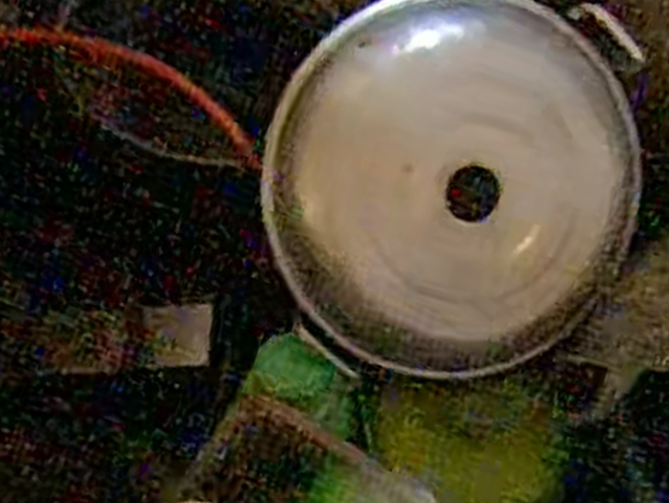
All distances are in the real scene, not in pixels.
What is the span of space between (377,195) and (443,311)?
0.421 feet

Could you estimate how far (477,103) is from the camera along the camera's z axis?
0.98m

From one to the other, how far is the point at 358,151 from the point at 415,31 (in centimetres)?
12.2

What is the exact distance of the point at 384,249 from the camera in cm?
99.5

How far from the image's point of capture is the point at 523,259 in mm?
997

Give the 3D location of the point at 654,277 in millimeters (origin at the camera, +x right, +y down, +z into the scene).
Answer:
(316, 26, 1029)

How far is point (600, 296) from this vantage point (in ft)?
3.39

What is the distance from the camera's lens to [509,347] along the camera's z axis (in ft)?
3.32

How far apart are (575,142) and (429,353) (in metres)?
0.24

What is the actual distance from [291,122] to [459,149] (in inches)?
6.18

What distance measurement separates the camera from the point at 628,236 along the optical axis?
1.02 metres

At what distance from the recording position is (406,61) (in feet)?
3.19

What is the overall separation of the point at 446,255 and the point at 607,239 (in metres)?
0.16

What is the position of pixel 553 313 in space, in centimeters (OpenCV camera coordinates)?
(21.3, 6.0, 101.8)

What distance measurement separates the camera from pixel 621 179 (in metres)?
1.01

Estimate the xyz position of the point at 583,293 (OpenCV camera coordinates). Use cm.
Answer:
(24.5, 4.1, 102.7)

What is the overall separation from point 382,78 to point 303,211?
0.464 ft

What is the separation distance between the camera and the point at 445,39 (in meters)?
0.98
